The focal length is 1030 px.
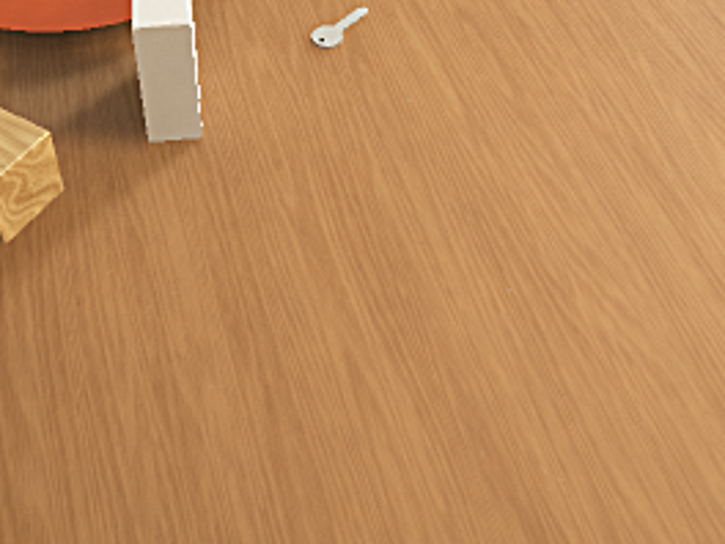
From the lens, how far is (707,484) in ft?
1.62

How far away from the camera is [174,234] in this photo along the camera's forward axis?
0.57m

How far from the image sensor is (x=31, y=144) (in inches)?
21.22

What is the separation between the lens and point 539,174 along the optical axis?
60.7 cm

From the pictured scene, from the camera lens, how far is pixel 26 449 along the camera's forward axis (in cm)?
48.7
